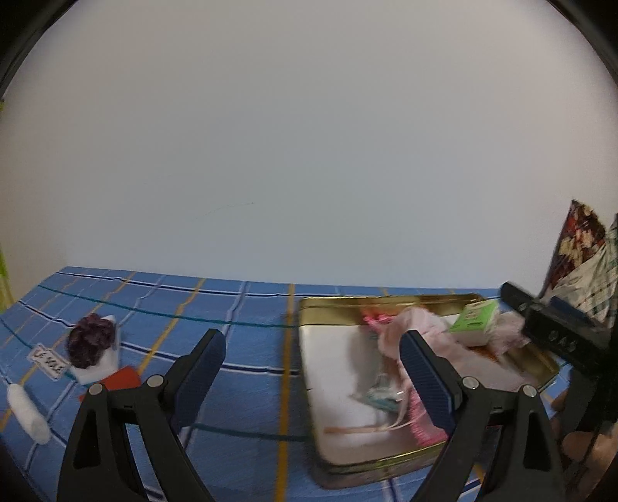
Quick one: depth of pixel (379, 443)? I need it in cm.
13.8

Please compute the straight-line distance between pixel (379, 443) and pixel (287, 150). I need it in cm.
37.7

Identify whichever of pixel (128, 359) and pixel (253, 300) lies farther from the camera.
pixel (253, 300)

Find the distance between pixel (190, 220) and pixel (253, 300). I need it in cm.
17.6

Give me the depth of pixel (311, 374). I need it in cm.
21.5

